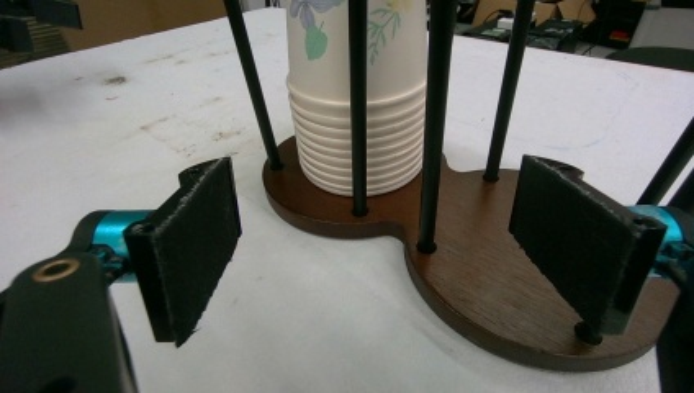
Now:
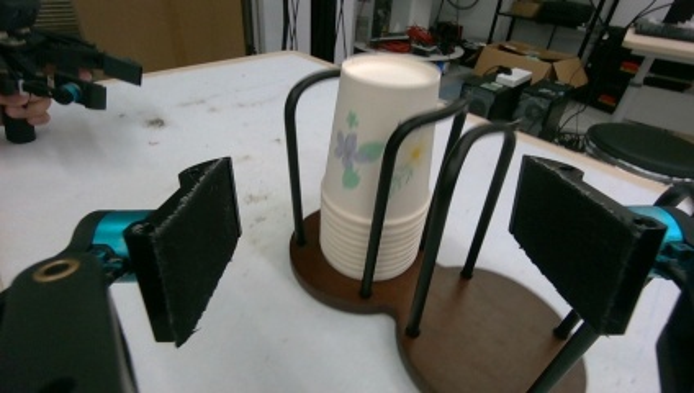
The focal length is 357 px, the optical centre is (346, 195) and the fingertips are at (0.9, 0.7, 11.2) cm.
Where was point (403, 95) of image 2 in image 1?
out of view
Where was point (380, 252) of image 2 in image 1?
[370, 152]
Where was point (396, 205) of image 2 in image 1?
[383, 77]
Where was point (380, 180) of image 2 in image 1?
[350, 32]
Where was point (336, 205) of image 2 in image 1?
[303, 92]
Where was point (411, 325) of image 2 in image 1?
[423, 239]
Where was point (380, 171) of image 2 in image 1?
[348, 16]
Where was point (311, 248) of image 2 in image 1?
[290, 170]
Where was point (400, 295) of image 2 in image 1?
[405, 208]
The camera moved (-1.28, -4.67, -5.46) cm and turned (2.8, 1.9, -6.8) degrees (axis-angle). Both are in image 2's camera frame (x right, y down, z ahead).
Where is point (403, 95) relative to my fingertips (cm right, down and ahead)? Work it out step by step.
In image 1: out of view, so can't triangulate
Estimated depth ≈ 16.9 cm
Right of the camera = (x − centre x) × depth ÷ focal length = (403 − 346) × 16.9 ÷ 357 = 2.7 cm
Down from the camera = (y − centre y) × depth ÷ focal length = (95 − 195) × 16.9 ÷ 357 = -4.7 cm
From the fingertips = (right, down, depth) − fingertips = (2.7, -4.7, 16.9) − (0.9, 0.7, 11.2) = (1.8, -5.4, 5.7) cm
Would the fingertips close on that exact spot? no
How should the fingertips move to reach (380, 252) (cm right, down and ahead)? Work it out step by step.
In image 1: (370, 152)
Lens distortion: small
Without the rotation = (370, 152) rotated by (-2.8, -1.9, 6.8) degrees = (362, 172)
Disparity in y = 172 − 252 = -80 px
Pixels from centre = 172 − 195 = -23 px
Depth = (focal length × move down − pixels from centre × move ahead) ÷ disparity = (357 × (-4.67) − (-23) × (-5.46)) ÷ (-80) = (-1667.19 − 125.58) ÷ (-80) = -1792.77 ÷ (-80) = 22.4 cm
Right of the camera = (x − centre x) × depth ÷ focal length = (380 − 346) × 22.4 ÷ 357 = 2.1 cm
Down from the camera = (y − centre y) × depth ÷ focal length = (252 − 195) × 22.4 ÷ 357 = 3.6 cm
From the fingertips = (right, down, depth) − fingertips = (2.1, 3.6, 22.4) − (0.9, 0.7, 11.2) = (1.2, 2.9, 11.2) cm
Would the fingertips close on that exact spot? no
